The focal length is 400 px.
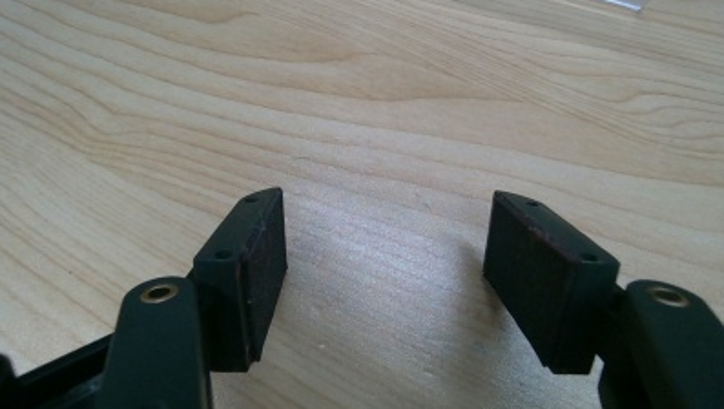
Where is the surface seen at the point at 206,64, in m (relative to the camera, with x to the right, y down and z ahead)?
(-0.057, -0.051, 0.144)

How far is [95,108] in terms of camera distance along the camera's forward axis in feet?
0.434

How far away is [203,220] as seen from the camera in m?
0.113

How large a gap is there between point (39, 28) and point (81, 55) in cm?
2.6

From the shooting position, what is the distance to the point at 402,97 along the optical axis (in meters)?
0.138

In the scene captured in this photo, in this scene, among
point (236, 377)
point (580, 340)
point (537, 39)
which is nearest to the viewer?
point (580, 340)

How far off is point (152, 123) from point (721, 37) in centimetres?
21.8

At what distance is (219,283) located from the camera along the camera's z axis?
0.063 m

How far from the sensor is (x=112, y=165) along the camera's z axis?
12.1cm

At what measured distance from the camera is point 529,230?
0.257 feet

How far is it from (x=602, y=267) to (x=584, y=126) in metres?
0.085

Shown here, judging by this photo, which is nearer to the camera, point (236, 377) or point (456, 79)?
point (236, 377)

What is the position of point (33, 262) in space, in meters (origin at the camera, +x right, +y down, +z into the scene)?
(-0.089, 0.016, 0.105)

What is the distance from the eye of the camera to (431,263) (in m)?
0.109

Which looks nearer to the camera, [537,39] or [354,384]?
[354,384]

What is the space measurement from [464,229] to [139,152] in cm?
10.3

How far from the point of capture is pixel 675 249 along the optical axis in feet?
0.372

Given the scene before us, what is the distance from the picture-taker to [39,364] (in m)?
0.093

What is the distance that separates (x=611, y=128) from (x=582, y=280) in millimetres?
91

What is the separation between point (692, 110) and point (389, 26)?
11.3 cm

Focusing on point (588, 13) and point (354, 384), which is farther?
point (588, 13)

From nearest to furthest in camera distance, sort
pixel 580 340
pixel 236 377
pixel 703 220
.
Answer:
1. pixel 580 340
2. pixel 236 377
3. pixel 703 220

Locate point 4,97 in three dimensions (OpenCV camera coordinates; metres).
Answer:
(-0.123, -0.037, 0.133)
